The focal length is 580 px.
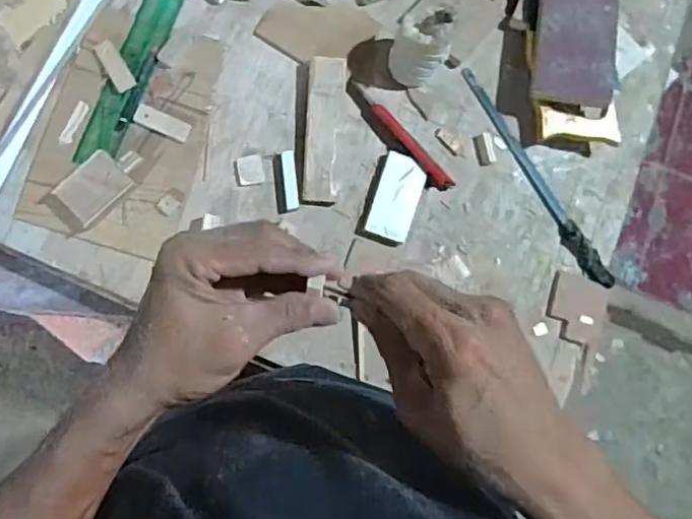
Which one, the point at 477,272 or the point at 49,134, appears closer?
the point at 49,134

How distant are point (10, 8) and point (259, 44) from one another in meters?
0.29

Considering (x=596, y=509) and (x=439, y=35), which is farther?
(x=439, y=35)

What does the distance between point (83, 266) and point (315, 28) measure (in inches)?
15.60

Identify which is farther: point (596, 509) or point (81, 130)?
point (81, 130)

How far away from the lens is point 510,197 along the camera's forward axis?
2.421ft

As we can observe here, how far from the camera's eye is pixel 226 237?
0.32 m

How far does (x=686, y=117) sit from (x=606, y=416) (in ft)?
2.39

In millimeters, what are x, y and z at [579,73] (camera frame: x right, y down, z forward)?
(273, -223, 688)

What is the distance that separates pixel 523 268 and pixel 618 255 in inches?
31.17

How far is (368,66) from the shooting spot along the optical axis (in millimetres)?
711

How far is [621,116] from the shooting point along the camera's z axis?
766 millimetres

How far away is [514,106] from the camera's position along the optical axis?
73.9 centimetres

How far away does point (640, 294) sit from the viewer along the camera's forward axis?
4.650 feet

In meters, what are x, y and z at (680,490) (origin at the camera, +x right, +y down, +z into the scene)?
(0.750, 0.505, 1.500)

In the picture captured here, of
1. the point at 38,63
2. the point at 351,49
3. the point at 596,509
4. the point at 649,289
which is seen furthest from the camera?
the point at 649,289

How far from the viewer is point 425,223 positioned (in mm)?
719

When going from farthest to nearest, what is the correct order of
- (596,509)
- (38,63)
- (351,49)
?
(351,49) > (38,63) > (596,509)

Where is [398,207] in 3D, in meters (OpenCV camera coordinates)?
(0.060, -0.066, 0.698)

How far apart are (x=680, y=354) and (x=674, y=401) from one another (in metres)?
0.11

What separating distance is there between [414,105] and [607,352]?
1.02m

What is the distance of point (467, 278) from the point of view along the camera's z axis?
0.72 m

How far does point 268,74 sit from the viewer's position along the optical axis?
68.9 cm
